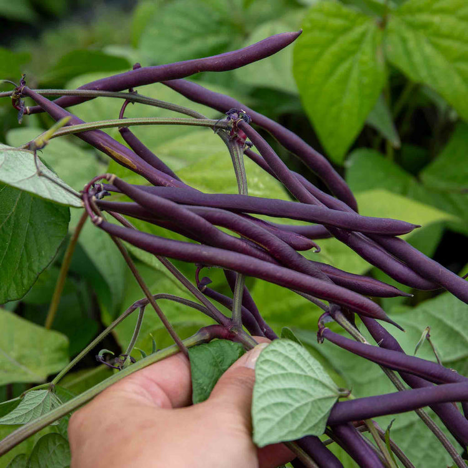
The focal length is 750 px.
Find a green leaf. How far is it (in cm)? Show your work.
Location: (289, 394)
Edge pixels: (286, 439), (293, 342)
Apparent size = sqrt((293 - 286)^2 + (439 - 342)^2) = 97 px
Actual size: about 4.2 cm
Distance = focal length * actual size / apparent size = 750 * 4.2 / 97 = 32.5 cm
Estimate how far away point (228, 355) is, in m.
0.356
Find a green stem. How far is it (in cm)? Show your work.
Location: (139, 122)
Edge pixels: (50, 137), (224, 122)
Apparent size = sqrt((224 - 50)^2 + (137 - 122)^2) = 175 px
Actual size: about 8.2 cm
Distance = focal length * actual size / apparent size = 750 * 8.2 / 175 = 35.1 cm
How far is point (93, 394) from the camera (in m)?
0.341
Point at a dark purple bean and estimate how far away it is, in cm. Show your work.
Location: (282, 209)
Edge pixels: (105, 185), (415, 227)
Apparent size = sqrt((415 - 105)^2 + (227 - 185)^2) = 313 px
Actual size: about 14.4 cm
Distance = focal length * actual size / apparent size = 750 * 14.4 / 313 = 34.5 cm
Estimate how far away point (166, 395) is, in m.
0.349
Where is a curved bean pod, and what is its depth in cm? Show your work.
Location: (246, 268)
Edge pixels: (97, 223), (396, 325)
Apparent size = sqrt((396 - 97)^2 + (325 - 223)^2) = 316 px
Actual size: about 13.6 cm
Distance = focal length * actual size / apparent size = 750 * 13.6 / 316 = 32.3 cm
